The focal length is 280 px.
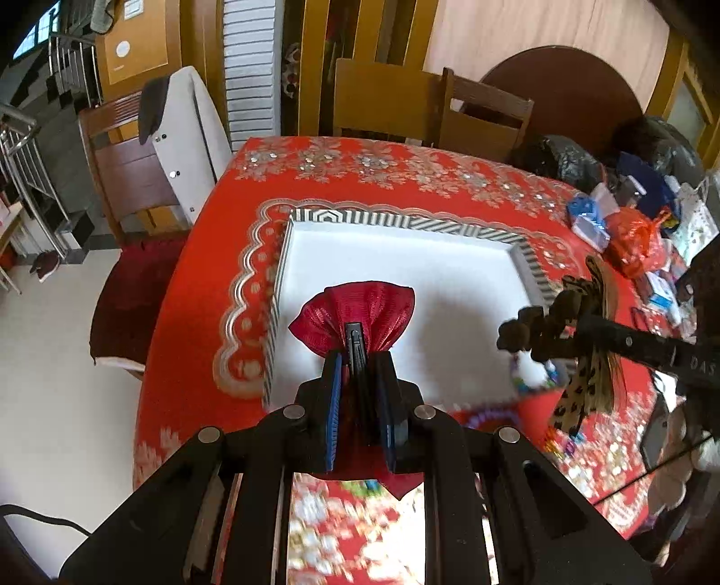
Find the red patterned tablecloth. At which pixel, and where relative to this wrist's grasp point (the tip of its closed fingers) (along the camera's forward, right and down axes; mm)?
(194,288), offset (144, -183, -41)

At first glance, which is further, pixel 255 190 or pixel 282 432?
pixel 255 190

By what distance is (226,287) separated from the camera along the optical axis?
0.281 m

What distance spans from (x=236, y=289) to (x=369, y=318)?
20.7 centimetres

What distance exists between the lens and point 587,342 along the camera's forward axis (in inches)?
5.24

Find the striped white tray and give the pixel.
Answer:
(396, 221)

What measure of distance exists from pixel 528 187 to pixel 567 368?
471 millimetres

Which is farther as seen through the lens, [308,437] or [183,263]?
[183,263]

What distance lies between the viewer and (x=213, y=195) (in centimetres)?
37.1

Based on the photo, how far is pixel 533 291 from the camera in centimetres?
32.1

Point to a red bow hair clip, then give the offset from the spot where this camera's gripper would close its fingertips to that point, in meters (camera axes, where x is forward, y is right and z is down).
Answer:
(356, 313), offset (-0.004, 0.000, -0.026)

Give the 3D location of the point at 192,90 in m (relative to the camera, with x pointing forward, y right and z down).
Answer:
(0.465, -0.416, -0.516)

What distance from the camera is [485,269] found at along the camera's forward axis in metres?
0.340

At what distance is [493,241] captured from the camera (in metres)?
0.355

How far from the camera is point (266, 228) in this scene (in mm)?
338

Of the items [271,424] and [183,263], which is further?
[183,263]

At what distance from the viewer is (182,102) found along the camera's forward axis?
1.560 ft

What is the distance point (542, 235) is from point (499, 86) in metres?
0.864

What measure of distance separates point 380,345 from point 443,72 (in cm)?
93.9

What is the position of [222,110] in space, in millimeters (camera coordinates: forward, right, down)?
(761, -492, -675)
